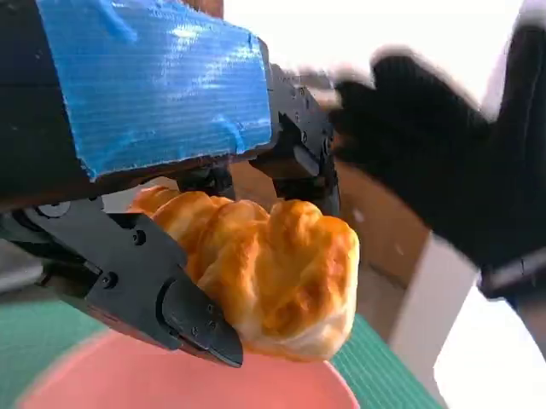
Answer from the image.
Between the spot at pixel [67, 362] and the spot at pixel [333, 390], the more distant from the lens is the spot at pixel [333, 390].
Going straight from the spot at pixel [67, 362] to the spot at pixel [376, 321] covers 1.508 meters.
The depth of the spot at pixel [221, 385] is 0.279 meters.
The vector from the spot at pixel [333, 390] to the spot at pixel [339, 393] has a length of 0.007 meters.
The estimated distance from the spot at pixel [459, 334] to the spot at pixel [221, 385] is 0.741 meters.
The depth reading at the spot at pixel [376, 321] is 1.511 meters.
